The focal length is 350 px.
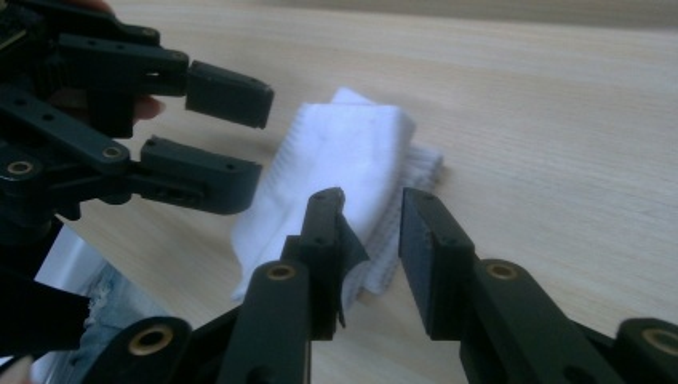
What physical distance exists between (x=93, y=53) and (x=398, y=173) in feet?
0.467

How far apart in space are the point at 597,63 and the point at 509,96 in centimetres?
3.6

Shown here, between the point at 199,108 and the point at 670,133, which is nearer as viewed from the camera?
the point at 670,133

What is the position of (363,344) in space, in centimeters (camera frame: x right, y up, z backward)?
(1.2, -7.2, -16.3)

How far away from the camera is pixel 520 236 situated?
0.146 m

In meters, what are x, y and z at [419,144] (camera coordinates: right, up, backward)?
(0.041, 0.023, -0.174)

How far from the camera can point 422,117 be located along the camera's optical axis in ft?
0.579

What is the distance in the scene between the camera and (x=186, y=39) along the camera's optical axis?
11.02 inches

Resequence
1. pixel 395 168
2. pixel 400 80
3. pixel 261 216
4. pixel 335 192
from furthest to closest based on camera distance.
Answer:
pixel 400 80
pixel 261 216
pixel 395 168
pixel 335 192

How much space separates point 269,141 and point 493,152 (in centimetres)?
12.9

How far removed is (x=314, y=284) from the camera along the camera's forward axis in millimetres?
72

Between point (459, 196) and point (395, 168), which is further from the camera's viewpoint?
point (459, 196)

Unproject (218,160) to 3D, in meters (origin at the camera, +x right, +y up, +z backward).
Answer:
(-0.047, 0.012, -0.135)

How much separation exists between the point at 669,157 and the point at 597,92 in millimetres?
36

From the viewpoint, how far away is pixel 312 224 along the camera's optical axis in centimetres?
8.0

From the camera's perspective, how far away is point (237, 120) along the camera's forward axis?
0.179 metres

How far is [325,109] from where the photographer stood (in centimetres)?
14.9

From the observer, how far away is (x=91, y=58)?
15.2 centimetres

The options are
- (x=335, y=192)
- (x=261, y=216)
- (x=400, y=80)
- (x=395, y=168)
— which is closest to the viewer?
(x=335, y=192)

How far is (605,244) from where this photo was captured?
0.133m

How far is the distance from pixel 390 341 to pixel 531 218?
8.2 centimetres

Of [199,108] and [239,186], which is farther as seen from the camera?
[199,108]

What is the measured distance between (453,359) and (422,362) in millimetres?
13
